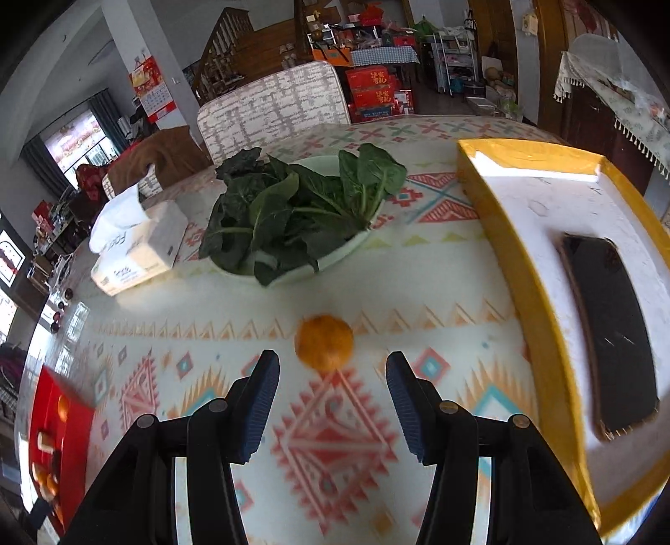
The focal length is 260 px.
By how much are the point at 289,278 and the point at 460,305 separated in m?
0.126

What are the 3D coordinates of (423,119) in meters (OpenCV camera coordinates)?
(0.153, -0.280, 0.338)

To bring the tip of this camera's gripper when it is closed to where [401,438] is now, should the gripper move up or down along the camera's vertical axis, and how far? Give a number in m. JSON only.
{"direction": "down", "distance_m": 0.044}

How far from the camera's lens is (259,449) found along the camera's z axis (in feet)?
0.433

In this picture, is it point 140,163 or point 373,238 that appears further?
point 140,163

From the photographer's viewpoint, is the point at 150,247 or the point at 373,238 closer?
the point at 373,238

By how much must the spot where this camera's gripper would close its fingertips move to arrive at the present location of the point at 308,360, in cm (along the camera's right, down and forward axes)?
(-1.3, 0.2, 0.7)

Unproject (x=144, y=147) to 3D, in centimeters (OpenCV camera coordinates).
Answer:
(-59.4, -45.3, 56.5)

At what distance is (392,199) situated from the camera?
0.757 feet

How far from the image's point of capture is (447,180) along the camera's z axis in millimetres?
231

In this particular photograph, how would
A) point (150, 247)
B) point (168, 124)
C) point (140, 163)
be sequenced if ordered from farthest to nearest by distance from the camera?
point (168, 124) → point (140, 163) → point (150, 247)

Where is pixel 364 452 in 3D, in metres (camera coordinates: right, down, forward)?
(0.019, 0.089, 0.119)

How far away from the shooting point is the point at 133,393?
17.8 cm

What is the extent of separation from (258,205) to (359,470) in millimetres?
188

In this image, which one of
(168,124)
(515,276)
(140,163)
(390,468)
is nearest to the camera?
(390,468)

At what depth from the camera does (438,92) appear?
251.2 centimetres

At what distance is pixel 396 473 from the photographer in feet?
0.353

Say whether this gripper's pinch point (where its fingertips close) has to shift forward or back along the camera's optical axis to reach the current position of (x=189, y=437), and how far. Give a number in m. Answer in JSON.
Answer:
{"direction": "back", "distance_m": 0.072}

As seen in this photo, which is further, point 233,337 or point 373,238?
point 373,238

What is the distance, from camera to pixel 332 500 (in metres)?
0.106

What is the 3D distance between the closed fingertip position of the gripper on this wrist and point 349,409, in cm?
3.4

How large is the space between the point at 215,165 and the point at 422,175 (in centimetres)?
41.2

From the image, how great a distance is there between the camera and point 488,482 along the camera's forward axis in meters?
0.088

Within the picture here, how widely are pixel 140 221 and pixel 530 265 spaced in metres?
0.365

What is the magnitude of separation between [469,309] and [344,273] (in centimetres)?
9.4

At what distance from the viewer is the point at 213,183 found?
0.381 meters

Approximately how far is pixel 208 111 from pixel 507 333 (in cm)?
80.4
